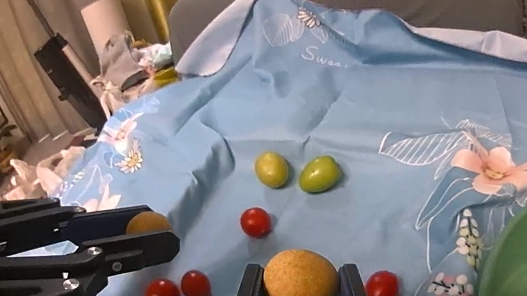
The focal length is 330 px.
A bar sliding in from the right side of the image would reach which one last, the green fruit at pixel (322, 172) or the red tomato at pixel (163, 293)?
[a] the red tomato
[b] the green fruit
[a] the red tomato
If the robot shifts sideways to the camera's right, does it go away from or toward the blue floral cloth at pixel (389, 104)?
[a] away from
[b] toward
[b] toward
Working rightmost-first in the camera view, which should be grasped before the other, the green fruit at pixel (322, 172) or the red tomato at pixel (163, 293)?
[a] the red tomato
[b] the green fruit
[b] the green fruit
